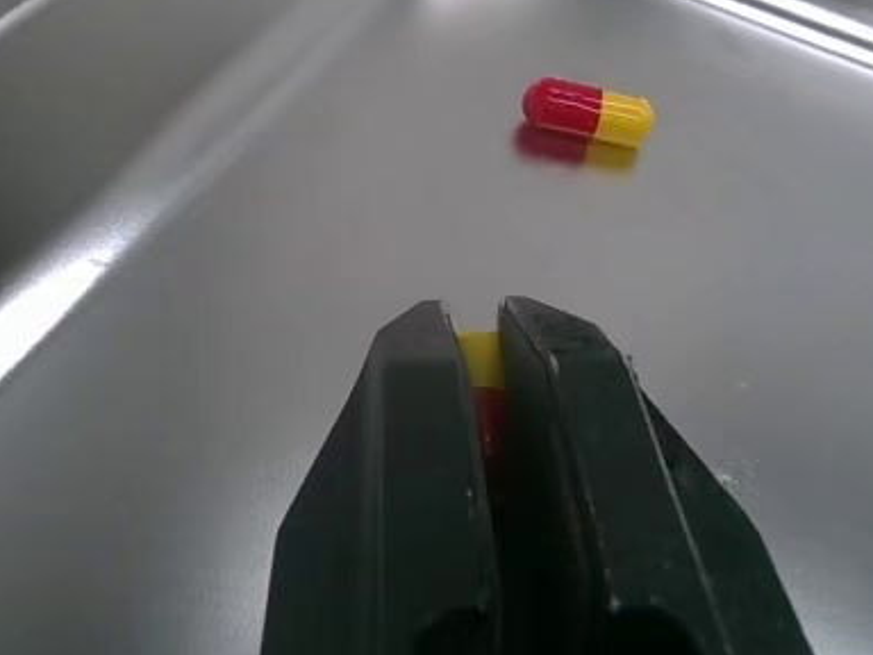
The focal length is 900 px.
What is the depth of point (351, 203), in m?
0.12
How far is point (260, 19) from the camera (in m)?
0.13
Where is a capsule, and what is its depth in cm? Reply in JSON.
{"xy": [564, 105], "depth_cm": 12.7}
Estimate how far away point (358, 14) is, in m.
0.14
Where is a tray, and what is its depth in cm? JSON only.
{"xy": [80, 239], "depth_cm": 10.9}
